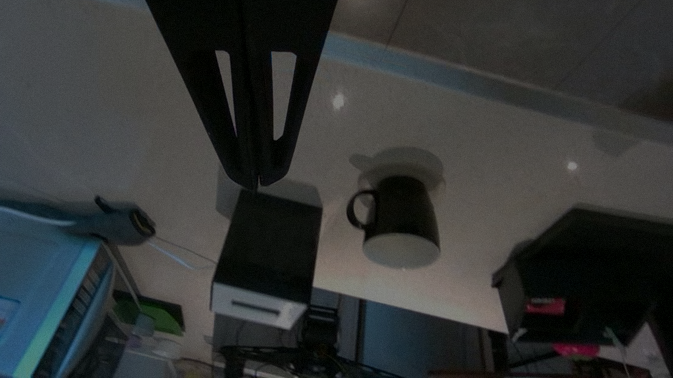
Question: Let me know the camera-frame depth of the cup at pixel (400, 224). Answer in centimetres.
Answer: 44.1 cm

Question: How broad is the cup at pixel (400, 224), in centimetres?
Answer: 9.9 cm

